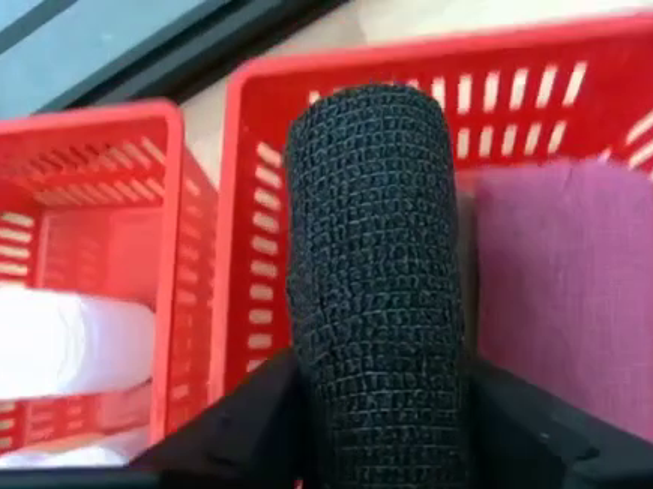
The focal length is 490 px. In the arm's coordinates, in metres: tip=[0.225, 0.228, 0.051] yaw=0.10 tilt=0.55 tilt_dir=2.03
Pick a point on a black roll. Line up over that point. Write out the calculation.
Black roll: pixel (374, 270)
Spot straight below the gripper: (370, 360)
Gap right in the image ≈ 0.005 m
Gap up in the image ≈ 0.016 m
Image right, in the arm's axes = (cos(yaw), sin(yaw)) = (cos(0.10), sin(0.10)) = (0.995, 0.100)
Image up, in the arm's axes = (-sin(yaw), cos(yaw)) = (-0.100, 0.995)
Move = gap right · image right + gap up · image up = 0.005 · (0.995, 0.100) + 0.016 · (-0.100, 0.995) = (0.003, 0.016) m
Goal = tip + move = (0.225, 0.228) + (0.003, 0.016) = (0.228, 0.244) m
Length of the move = √(0.003² + 0.016²) = 0.016 m
Already lined up (within 0.02 m)? 0.016 < 0.02, so yes
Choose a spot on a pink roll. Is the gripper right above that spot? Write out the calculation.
Pink roll: pixel (569, 285)
Spot straight below the gripper: (370, 360)
Gap right in the image ≈ 0.044 m
Gap up in the image ≈ 0.016 m
Image right, in the arm's axes = (cos(yaw), sin(yaw)) = (cos(0.10), sin(0.10)) = (0.995, 0.100)
Image up, in the arm's axes = (-sin(yaw), cos(yaw)) = (-0.100, 0.995)
Move = gap right · image right + gap up · image up = 0.044 · (0.995, 0.100) + 0.016 · (-0.100, 0.995) = (0.042, 0.020) m
Goal = tip + move = (0.225, 0.228) + (0.042, 0.020) = (0.267, 0.248) m
Length of the move = √(0.042² + 0.020²) = 0.047 m
Lined up (within 0.02 m)? 0.047 ≥ 0.02, so no
